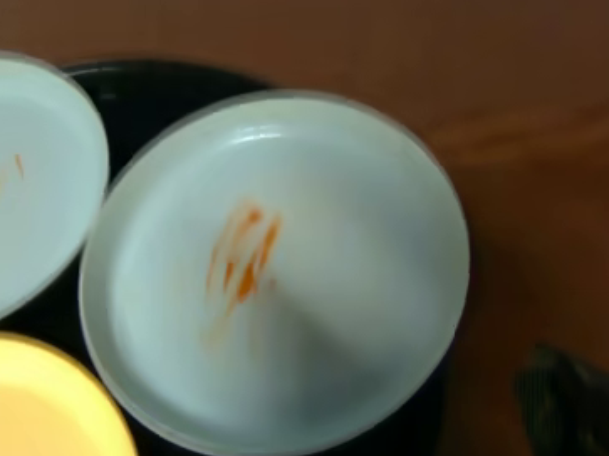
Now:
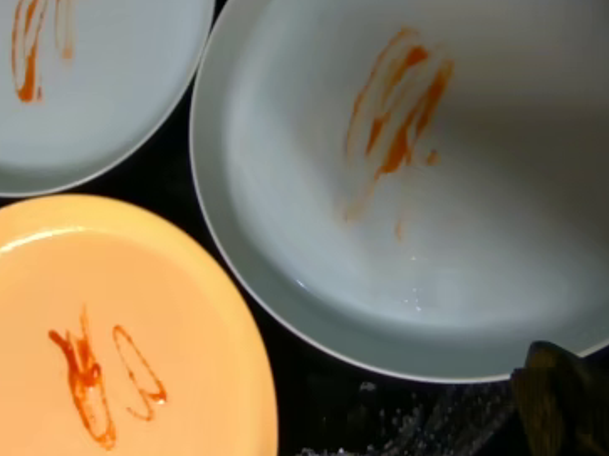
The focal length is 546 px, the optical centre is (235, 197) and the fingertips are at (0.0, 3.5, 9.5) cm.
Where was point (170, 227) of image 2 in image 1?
[55, 356]
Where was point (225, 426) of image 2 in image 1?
out of view
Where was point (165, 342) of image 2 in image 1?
out of view
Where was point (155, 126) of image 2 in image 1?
[47, 282]
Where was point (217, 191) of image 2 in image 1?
[101, 329]
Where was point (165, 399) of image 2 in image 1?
out of view
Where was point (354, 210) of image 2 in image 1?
[217, 332]
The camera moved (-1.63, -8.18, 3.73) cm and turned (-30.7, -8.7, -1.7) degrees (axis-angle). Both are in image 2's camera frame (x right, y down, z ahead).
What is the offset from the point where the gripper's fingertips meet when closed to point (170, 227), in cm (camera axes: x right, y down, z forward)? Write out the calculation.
In image 1: (55, 356)
Lens distortion: small
With the camera's turn undone = (55, 356) rotated by (30.7, 8.7, 1.7) degrees = (146, 51)
Parallax in y = 51 − 227 = -176 px
Pixels from centre = 51 − 197 = -146 px
Depth = (focal length × move down − pixels from centre × move ahead) ÷ parallax = (546 × (-8.18) − (-146) × 3.73) ÷ (-176) = (-4466.28 − (-544.58)) ÷ (-176) = -3921.7 ÷ (-176) = 22.3 cm
Right of the camera = (x − centre x) × depth ÷ focal length = (170 − 235) × 22.3 ÷ 546 = -2.7 cm
Down from the camera = (y − centre y) × depth ÷ focal length = (227 − 197) × 22.3 ÷ 546 = 1.2 cm
Offset = (right, down, depth) − fingertips = (-2.7, 1.2, 22.3) − (0.0, 3.5, 9.5) = (-2.7, -2.3, 12.8) cm
Would closing now pinch that exact spot? no
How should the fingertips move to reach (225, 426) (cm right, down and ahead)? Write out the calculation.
In image 1: out of view, so can't triangulate
Depth ≈ 22.1 cm
Right of the camera = (x − centre x) × depth ÷ focal length = (225 − 235) × 22.1 ÷ 546 = -0.4 cm
Down from the camera = (y − centre y) × depth ÷ focal length = (426 − 197) × 22.1 ÷ 546 = 9.3 cm
Offset = (right, down, depth) − fingertips = (-0.4, 9.3, 22.1) − (0.0, 3.5, 9.5) = (-0.4, 5.8, 12.6) cm
Would closing now pinch that exact spot? no
